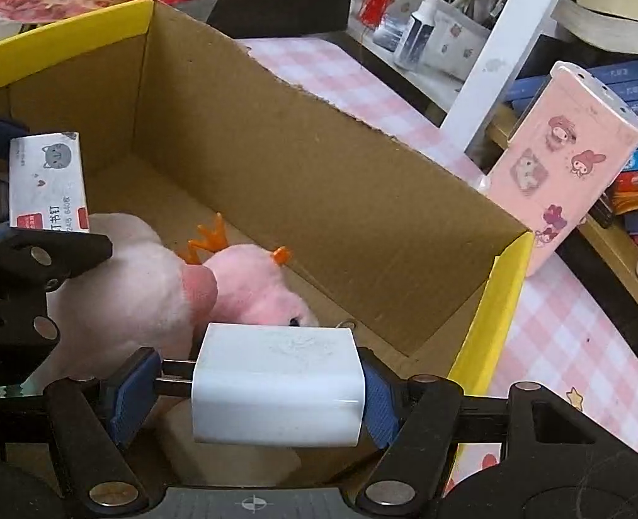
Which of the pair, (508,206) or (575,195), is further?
(508,206)

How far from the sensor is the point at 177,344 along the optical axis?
15.9cm

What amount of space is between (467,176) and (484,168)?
6.7 centimetres

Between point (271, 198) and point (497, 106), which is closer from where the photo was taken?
point (271, 198)

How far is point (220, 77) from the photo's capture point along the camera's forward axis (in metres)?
0.229

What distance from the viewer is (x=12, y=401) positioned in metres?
0.079

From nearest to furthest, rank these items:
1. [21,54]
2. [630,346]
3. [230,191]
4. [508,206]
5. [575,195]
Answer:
[21,54] < [230,191] < [575,195] < [508,206] < [630,346]

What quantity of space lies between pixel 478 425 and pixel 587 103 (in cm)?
26.9

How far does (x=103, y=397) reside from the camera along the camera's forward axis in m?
0.091

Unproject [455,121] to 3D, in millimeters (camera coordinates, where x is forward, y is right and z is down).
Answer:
(467, 147, -142)

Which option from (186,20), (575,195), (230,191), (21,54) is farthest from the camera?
(575,195)

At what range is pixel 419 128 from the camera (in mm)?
469

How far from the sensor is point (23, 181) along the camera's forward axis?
0.494 feet

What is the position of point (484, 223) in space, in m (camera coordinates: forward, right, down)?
(0.200, 0.074, -0.015)

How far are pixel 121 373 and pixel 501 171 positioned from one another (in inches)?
12.46

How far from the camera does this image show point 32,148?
0.158 metres

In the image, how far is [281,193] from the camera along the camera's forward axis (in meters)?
0.250

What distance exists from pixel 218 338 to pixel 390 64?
52.9cm

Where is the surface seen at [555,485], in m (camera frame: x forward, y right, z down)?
(0.058, 0.036, 0.033)

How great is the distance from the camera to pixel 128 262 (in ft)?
0.512

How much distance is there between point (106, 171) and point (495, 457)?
1.003 feet

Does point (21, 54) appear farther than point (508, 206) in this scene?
No

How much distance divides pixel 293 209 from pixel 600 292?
354 millimetres
